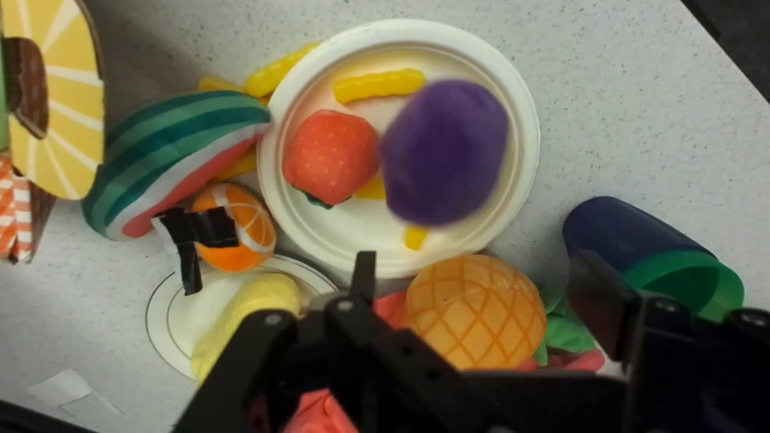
Numbering the items starting from the image's right edge, which gets number 1, the orange-slice plushie at (255,225) or the blurred purple plushie at (444,153)?
The blurred purple plushie
Going to the blurred purple plushie at (444,153) after the orange-slice plushie at (255,225), would the gripper head right or left?
Right
